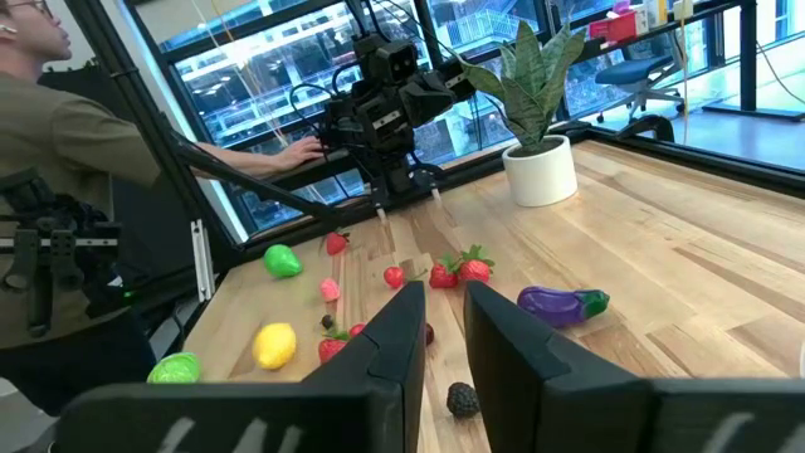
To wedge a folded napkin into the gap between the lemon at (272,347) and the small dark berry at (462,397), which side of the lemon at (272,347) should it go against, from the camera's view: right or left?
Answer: right
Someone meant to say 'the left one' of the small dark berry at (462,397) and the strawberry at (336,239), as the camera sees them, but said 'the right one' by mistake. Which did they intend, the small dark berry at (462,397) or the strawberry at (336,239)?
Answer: the strawberry
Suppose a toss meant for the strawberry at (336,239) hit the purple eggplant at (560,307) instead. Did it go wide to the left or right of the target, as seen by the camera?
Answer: right
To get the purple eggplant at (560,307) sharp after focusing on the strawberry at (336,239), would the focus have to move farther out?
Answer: no
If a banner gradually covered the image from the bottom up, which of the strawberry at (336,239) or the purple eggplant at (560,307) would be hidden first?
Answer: the purple eggplant
